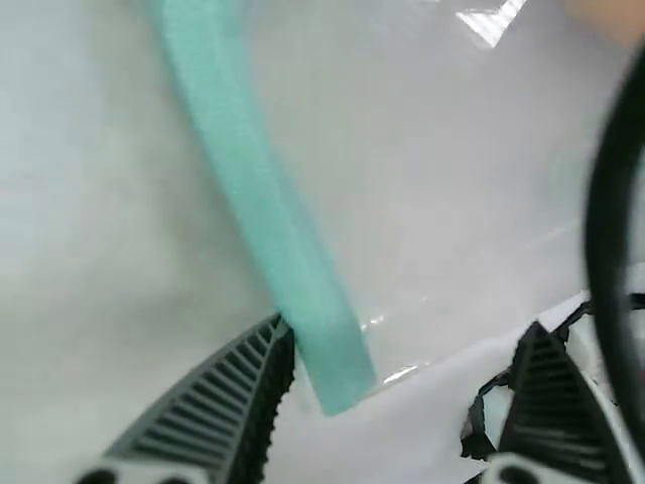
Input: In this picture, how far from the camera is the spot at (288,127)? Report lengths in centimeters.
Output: The spot at (288,127) sits about 11.0 cm away.
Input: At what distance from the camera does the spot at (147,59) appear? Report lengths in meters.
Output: 0.088 m or so.
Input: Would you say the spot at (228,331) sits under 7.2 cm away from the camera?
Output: No.
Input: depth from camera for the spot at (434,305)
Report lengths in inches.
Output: Maybe 7.4 in.
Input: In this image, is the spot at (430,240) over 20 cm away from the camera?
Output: No.
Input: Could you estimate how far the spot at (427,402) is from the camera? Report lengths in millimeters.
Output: Roughly 251 mm from the viewpoint.
